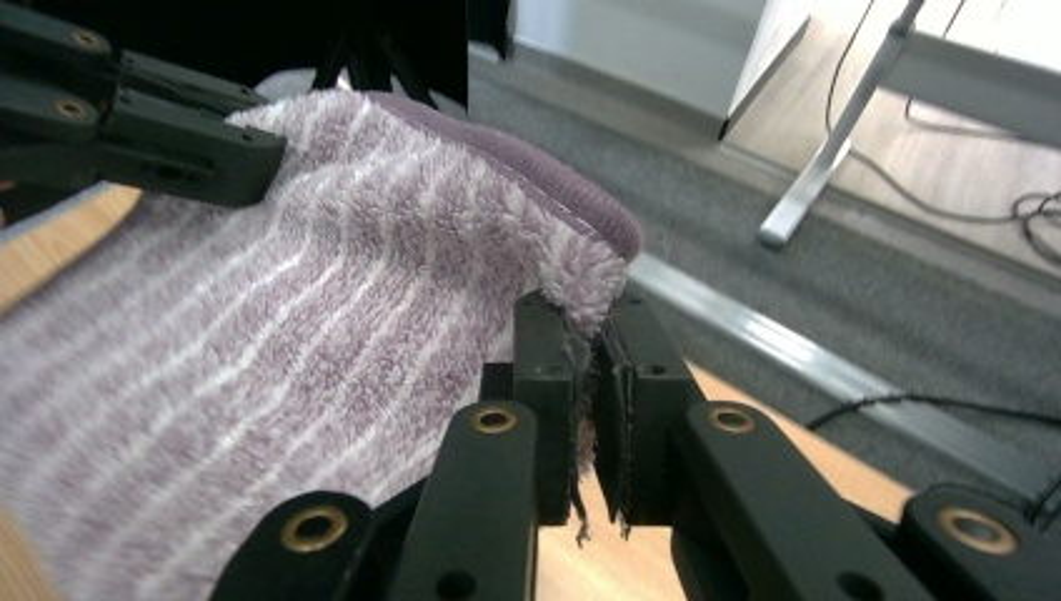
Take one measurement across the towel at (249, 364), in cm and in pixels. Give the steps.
Real span: about 15.8 cm
Endpoints: (36, 545), (514, 140)
Span in the image = sqrt((514 - 36)^2 + (545 - 140)^2) = 627 px
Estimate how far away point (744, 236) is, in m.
1.361
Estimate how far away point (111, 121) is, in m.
0.127
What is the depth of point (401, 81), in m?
1.378
